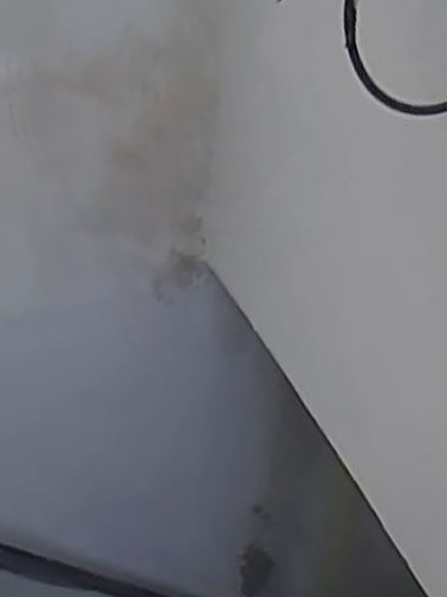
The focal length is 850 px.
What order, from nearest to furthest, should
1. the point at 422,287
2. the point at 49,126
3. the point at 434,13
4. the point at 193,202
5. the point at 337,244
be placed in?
1. the point at 434,13
2. the point at 422,287
3. the point at 337,244
4. the point at 49,126
5. the point at 193,202

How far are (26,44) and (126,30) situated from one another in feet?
0.550

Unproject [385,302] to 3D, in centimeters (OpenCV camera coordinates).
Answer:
(18.1, 0.6, 98.1)

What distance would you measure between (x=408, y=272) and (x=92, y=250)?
98.9 centimetres

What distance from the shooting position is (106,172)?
1.588m

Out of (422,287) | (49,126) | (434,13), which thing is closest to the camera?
(434,13)

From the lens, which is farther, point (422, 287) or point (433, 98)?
point (422, 287)

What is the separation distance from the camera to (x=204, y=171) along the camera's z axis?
5.322ft

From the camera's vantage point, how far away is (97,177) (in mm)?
1589

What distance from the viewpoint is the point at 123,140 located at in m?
1.537

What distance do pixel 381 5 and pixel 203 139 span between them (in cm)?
76.0

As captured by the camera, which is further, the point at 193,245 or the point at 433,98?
the point at 193,245

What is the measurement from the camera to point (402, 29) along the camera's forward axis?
2.704ft

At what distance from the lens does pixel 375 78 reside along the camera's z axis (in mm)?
849

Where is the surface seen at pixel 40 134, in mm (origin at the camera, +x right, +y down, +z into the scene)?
(-316, -277, 1477)

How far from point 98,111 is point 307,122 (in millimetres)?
501

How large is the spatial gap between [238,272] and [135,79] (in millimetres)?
384

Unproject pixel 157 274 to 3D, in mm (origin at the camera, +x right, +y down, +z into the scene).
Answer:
(-141, -47, 1792)

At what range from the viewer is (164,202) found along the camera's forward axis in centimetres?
168.6

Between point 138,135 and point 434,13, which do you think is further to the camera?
point 138,135

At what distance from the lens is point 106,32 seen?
136.2cm

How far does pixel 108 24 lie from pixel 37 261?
58.9 cm

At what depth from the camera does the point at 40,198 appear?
160.3 centimetres
